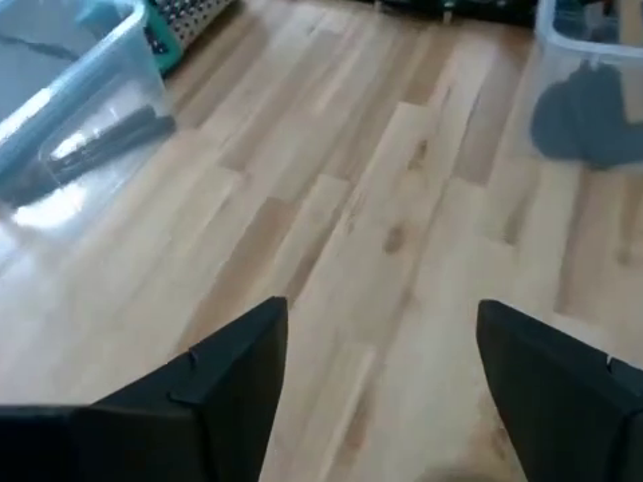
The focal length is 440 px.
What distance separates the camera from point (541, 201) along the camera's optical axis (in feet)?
1.536

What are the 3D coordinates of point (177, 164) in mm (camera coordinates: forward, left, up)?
(534, 173, 93)

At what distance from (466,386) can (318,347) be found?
0.451 ft

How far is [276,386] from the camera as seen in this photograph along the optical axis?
0.094 metres

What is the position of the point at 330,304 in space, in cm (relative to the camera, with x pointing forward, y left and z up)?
(42.5, -0.9, -6.2)

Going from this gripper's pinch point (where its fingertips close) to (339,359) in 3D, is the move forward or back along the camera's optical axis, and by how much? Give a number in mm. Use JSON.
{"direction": "forward", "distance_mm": 287}

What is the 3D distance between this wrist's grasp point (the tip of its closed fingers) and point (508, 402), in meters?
0.035

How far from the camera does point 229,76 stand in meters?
0.614

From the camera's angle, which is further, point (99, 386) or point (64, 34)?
point (64, 34)

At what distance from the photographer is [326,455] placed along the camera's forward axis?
356 mm

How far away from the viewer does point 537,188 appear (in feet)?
1.565

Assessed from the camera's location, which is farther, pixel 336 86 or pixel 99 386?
pixel 336 86

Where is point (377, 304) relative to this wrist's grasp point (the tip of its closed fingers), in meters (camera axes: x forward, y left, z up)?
(0.313, -0.039, -0.042)

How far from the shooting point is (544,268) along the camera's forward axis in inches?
16.80

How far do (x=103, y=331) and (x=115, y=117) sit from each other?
23.1 centimetres

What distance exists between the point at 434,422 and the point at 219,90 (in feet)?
1.613

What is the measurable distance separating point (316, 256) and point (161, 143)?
26.0 centimetres

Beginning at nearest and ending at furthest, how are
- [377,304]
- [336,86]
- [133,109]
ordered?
1. [377,304]
2. [133,109]
3. [336,86]

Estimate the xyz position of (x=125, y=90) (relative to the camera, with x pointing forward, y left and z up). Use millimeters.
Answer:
(479, 212, 163)

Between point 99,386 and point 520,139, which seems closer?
point 99,386

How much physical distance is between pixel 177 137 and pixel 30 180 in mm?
180

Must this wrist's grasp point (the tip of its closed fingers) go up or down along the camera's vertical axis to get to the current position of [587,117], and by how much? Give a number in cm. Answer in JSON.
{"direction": "up", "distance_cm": 14.5}

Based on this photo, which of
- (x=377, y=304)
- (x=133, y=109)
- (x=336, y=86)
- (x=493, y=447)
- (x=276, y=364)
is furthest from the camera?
(x=336, y=86)

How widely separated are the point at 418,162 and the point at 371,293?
0.179m

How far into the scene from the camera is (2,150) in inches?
15.07

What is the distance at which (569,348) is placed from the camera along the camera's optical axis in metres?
0.072

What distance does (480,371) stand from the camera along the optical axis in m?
0.380
